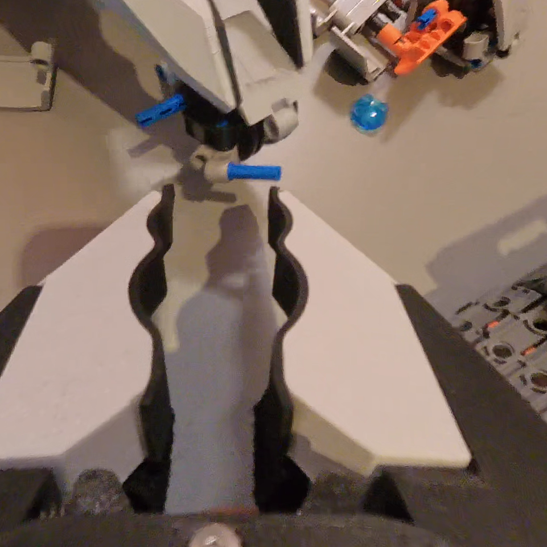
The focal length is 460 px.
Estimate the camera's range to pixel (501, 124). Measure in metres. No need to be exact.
0.22 metres
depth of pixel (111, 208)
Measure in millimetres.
175 millimetres
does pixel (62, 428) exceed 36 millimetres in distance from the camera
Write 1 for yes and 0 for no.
1
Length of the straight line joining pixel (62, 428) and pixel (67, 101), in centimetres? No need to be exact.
16 centimetres
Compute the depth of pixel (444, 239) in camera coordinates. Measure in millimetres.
201 millimetres
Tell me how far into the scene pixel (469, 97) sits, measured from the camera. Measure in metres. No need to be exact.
0.22 metres
